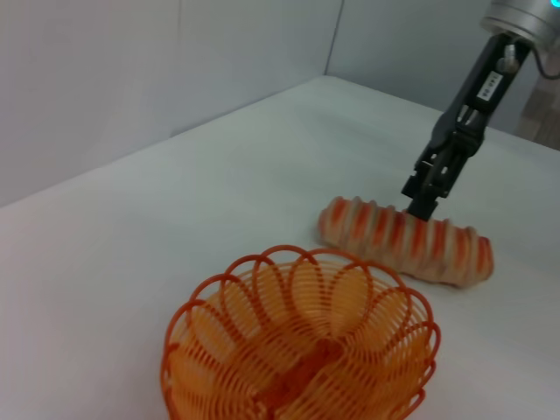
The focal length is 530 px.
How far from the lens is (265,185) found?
51.3cm

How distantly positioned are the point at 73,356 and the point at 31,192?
17.9 cm

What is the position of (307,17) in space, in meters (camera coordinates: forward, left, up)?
(0.712, -0.044, 0.259)

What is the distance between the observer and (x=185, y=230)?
429 mm

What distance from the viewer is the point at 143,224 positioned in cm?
42.6

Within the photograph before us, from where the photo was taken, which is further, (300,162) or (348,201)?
(300,162)

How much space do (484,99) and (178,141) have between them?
30.4 centimetres

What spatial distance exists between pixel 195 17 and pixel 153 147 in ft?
0.433

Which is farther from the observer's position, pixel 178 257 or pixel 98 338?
pixel 178 257

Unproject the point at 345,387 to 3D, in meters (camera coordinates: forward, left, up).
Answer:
(0.311, -0.041, -0.101)

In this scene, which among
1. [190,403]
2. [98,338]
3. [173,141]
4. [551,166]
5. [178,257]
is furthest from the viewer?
[551,166]

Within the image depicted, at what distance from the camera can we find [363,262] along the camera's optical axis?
1.169 ft

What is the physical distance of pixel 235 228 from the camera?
0.441 meters

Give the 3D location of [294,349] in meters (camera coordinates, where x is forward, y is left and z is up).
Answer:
(0.327, -0.012, -0.084)

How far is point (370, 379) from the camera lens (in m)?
0.318

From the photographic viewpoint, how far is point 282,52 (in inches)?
27.40

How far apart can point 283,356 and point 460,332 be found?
5.44 inches

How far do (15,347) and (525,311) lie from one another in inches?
14.01

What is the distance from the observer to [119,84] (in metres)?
0.464

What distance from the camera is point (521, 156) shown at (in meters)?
0.686

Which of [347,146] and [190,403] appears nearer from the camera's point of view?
[190,403]

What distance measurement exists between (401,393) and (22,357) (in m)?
0.214

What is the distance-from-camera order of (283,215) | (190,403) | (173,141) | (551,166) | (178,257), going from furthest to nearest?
(551,166), (173,141), (283,215), (178,257), (190,403)
